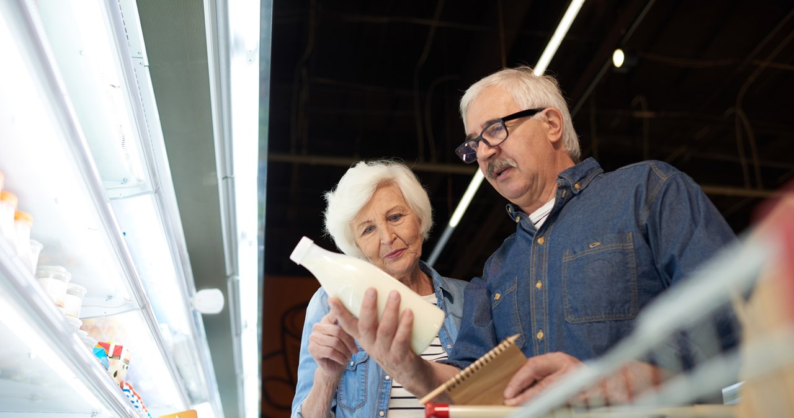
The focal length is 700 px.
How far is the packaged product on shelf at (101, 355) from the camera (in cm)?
225.8
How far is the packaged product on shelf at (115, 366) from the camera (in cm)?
248.8
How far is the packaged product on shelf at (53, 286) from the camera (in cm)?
186.2
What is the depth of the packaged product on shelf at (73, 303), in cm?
201.0
